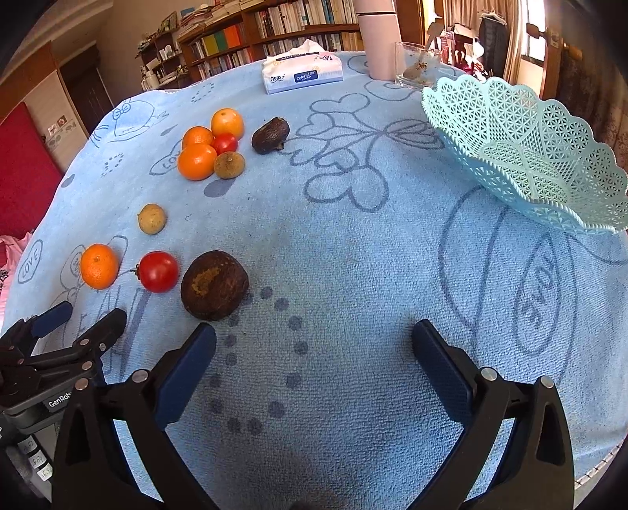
[INFO] depth reading for the spot at pixel (334,161) (metres): 0.187
[INFO] camera-to-spot at pixel (290,359) distance (metres): 0.106
[INFO] depth at the spot at pixel (438,411) (metres): 0.079
[INFO] the spot at pixel (321,115) distance to camera (metres): 0.238
